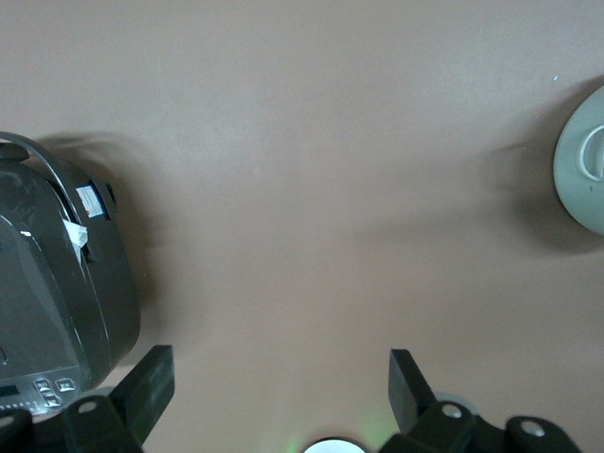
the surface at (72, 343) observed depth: 466 mm
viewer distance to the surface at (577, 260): 602 mm
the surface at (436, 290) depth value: 620 mm
